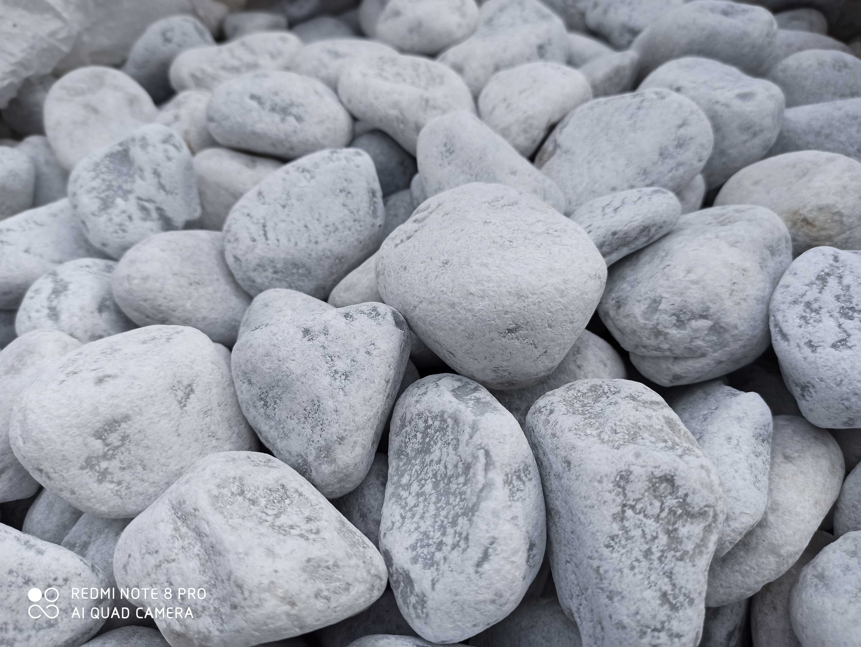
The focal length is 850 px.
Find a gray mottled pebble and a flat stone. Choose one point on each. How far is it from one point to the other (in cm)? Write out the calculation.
Gray mottled pebble: at (127, 419), depth ≈ 28.5 cm
Flat stone: at (698, 295), depth ≈ 29.8 cm
Offset in the image plane ≈ 20.1 cm
Depth offset = 29.8 − 28.5 = 1.3 cm
Total distance = √(offset in the image plane² + depth offset²) = √(20.1² + 1.3²) = 20.1 cm
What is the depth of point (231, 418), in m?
0.307
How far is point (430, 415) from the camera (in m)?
0.286
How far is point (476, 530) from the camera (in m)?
0.261
